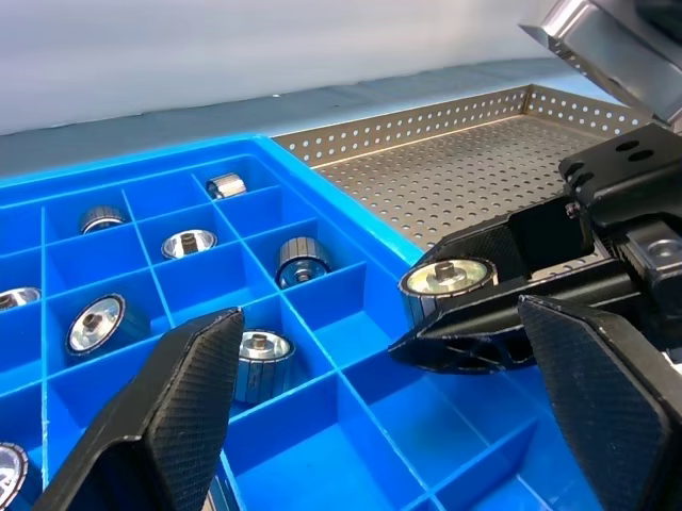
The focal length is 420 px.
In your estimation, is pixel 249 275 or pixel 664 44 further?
pixel 249 275

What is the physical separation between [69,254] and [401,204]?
0.806ft

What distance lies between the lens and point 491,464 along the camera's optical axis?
0.481ft

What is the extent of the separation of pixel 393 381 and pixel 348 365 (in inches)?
1.28

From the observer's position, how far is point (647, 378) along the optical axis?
0.062 metres

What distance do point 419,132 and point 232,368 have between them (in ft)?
1.429

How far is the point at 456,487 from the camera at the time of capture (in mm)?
138

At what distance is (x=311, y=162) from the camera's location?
42.8 centimetres

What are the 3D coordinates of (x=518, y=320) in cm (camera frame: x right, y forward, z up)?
(4.8, 11.4, -1.7)

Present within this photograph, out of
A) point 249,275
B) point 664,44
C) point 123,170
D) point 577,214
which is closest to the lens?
point 664,44

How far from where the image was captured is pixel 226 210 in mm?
282

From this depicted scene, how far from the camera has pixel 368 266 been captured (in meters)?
0.223

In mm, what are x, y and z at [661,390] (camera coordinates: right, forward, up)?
(46, 60, -20)

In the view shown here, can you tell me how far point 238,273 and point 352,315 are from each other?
0.072 m

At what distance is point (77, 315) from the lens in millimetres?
205

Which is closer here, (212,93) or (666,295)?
(666,295)

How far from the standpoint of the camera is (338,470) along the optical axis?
0.165 m

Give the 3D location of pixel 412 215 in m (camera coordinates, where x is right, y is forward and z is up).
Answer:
(0.057, 0.347, 0.035)

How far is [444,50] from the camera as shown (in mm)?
717

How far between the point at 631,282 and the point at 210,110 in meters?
0.547

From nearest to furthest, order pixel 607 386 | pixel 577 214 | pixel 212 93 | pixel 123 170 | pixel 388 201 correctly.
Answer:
pixel 607 386, pixel 577 214, pixel 123 170, pixel 388 201, pixel 212 93

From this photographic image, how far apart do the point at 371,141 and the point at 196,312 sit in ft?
0.957

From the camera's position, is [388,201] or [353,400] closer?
[353,400]
